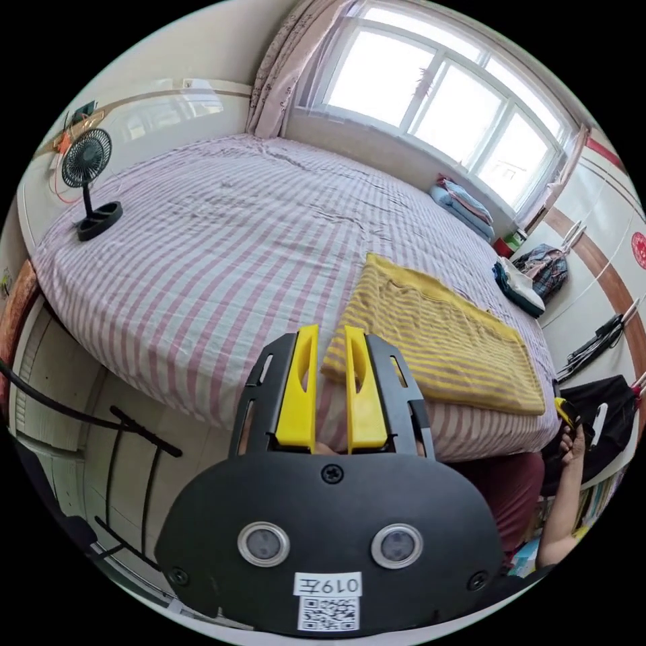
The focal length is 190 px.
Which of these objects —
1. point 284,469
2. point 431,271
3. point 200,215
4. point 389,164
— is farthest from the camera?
point 389,164

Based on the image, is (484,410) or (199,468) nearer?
(484,410)

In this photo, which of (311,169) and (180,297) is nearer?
(180,297)

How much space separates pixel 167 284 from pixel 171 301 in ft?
0.160

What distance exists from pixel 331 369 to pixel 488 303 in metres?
0.838

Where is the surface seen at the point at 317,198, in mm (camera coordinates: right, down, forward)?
(-35, -536, 688)

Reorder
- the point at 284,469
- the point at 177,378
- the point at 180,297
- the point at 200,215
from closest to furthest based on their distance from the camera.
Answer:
the point at 284,469 < the point at 177,378 < the point at 180,297 < the point at 200,215

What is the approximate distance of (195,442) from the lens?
660mm

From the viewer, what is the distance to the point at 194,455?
62.7 cm

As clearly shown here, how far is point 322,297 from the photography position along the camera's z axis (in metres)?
0.398

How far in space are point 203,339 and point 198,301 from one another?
0.260ft

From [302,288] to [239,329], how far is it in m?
0.162

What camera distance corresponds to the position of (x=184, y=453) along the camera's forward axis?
0.613m

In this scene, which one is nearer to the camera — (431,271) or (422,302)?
(422,302)

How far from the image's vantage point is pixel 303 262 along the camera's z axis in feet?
1.461

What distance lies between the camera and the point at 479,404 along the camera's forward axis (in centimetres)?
31.0

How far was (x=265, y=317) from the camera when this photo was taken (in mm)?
322

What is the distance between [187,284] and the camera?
30.3 cm

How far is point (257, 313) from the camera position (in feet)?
1.054

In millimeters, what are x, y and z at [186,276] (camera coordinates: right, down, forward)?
(-278, -101, 312)

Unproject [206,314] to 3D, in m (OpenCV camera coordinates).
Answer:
(-0.202, -0.022, 0.285)

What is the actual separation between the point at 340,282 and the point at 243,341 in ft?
0.861

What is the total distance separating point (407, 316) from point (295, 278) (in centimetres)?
27.0
